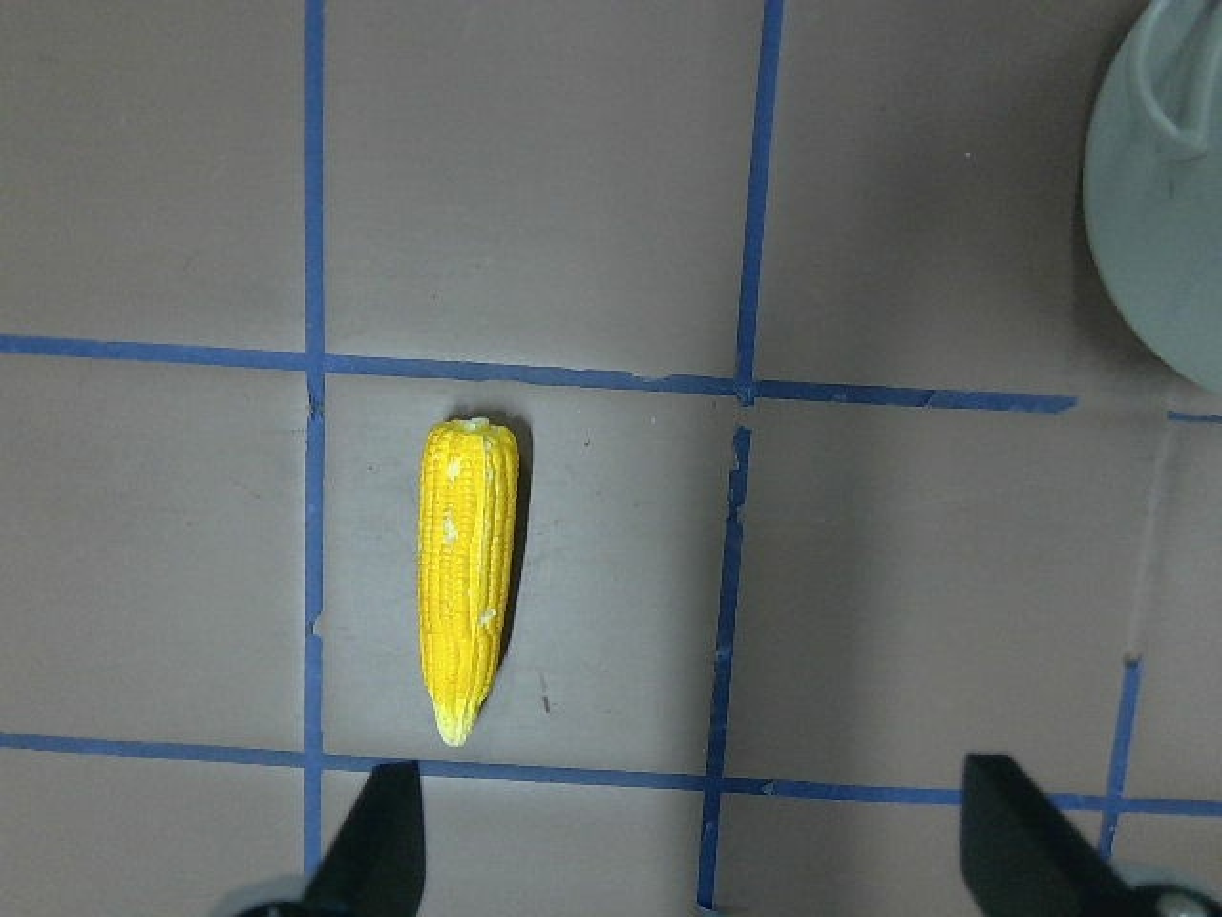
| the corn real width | 0.047 meters |
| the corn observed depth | 0.440 meters |
